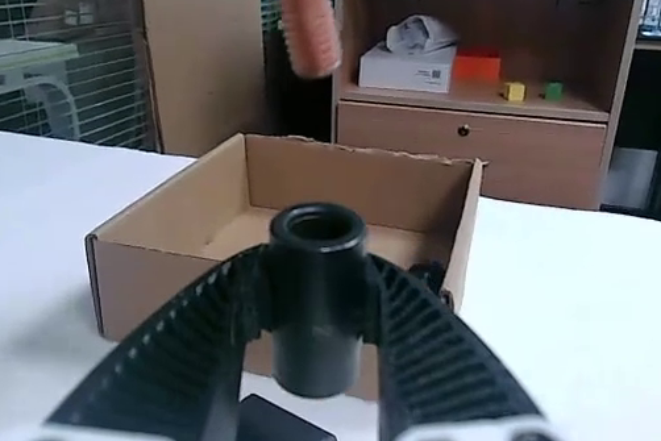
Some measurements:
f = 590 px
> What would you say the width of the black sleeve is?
0.7 inches
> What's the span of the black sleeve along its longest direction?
1.6 inches
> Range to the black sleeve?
4.6 inches
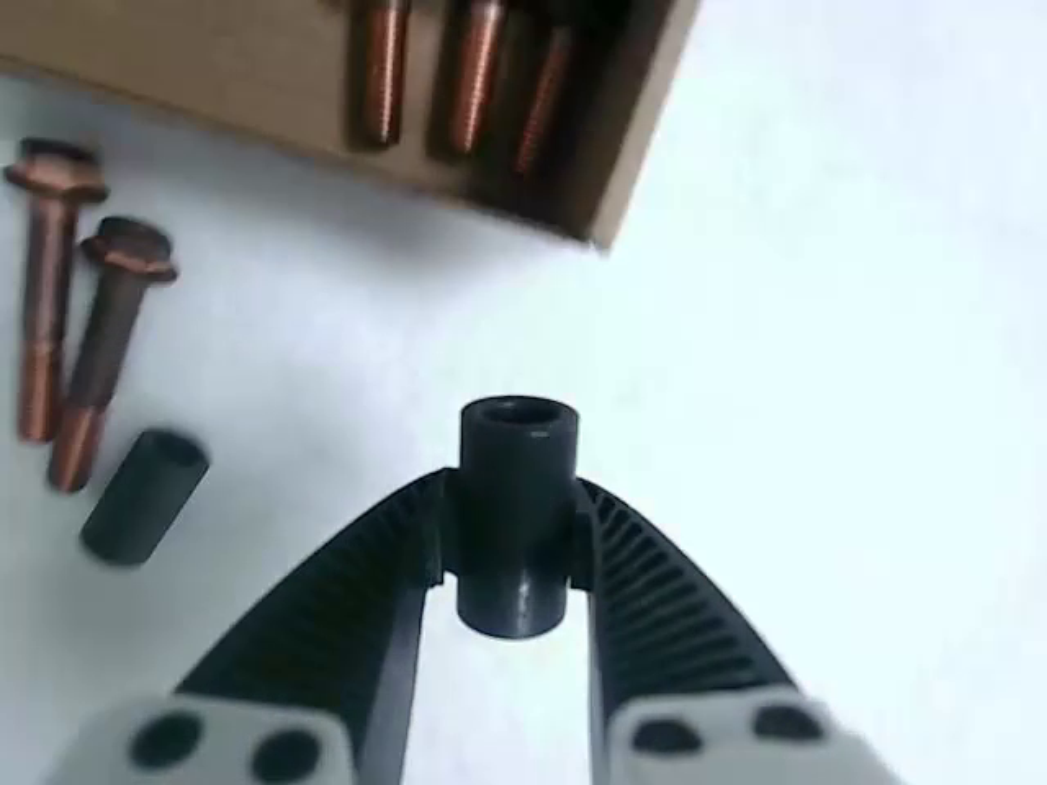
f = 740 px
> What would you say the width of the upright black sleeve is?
0.9 inches
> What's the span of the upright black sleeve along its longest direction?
1.7 inches
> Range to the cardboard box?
6.4 inches
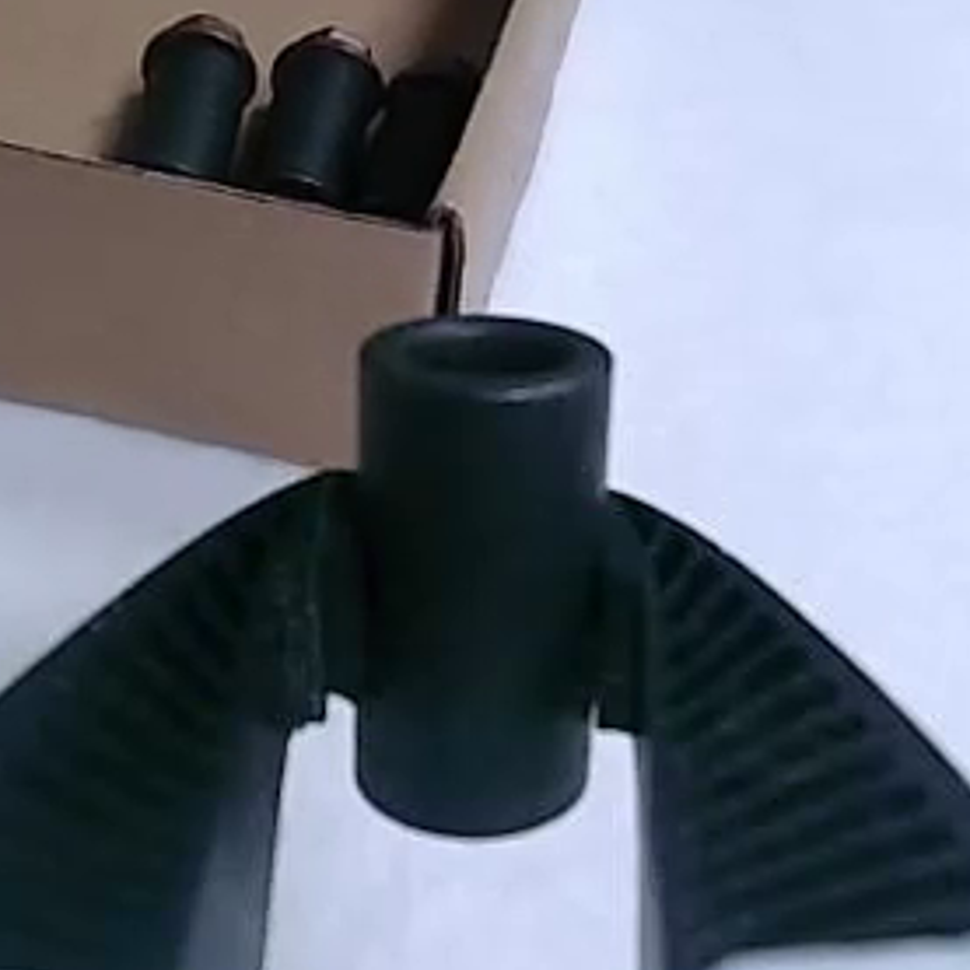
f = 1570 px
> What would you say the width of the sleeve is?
0.8 inches
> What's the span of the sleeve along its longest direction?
1.7 inches
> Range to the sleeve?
4.7 inches
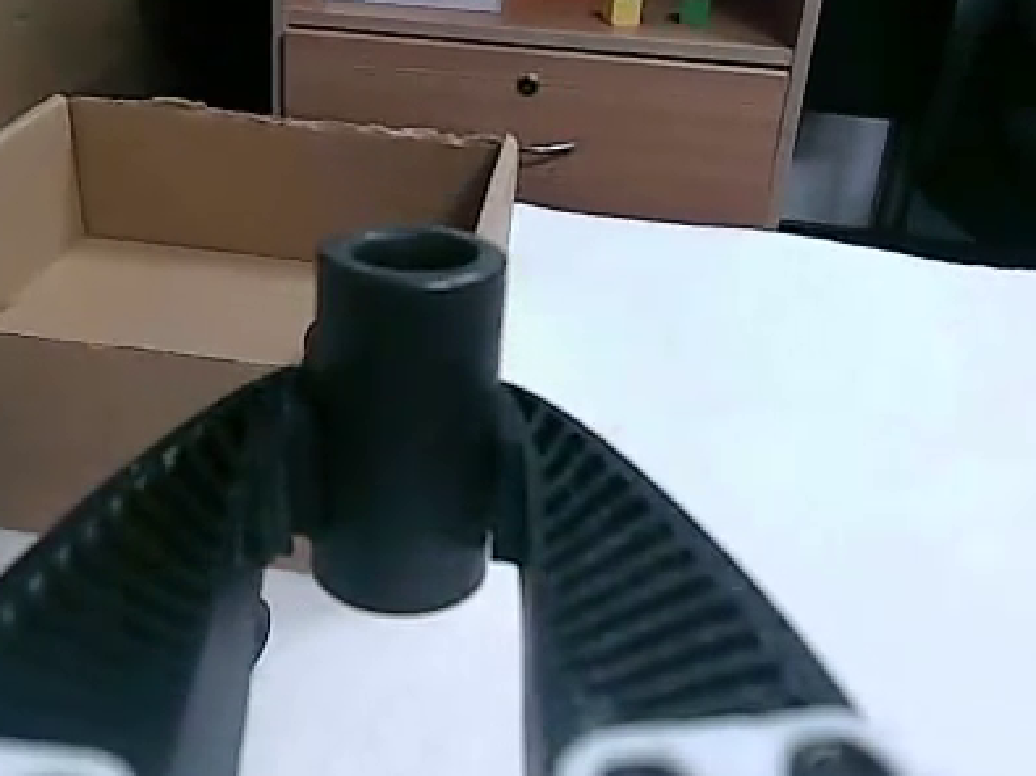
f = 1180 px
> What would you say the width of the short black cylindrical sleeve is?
0.8 inches
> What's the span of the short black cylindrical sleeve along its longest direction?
1.6 inches
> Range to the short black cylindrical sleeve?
4.7 inches
